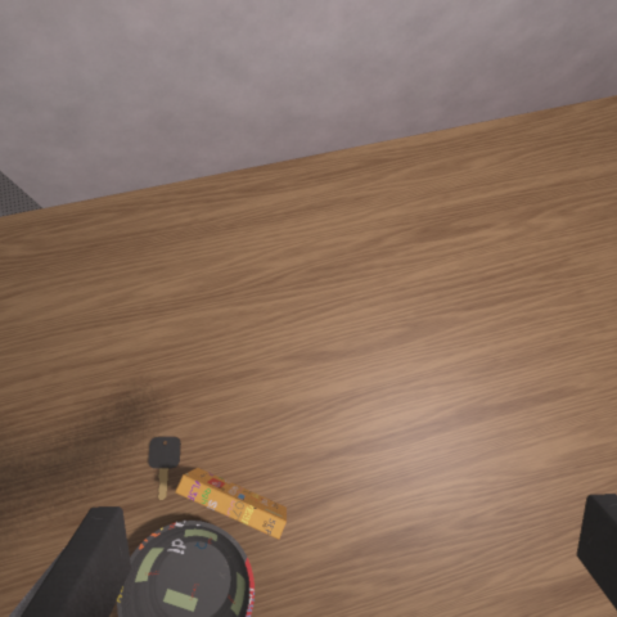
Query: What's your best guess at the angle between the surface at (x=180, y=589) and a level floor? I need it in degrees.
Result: 0
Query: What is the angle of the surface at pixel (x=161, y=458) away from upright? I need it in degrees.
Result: 90
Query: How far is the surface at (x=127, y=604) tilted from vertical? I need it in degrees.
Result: 27
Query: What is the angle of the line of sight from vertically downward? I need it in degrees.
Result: 14
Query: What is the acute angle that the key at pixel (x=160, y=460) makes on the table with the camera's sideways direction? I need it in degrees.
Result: 90
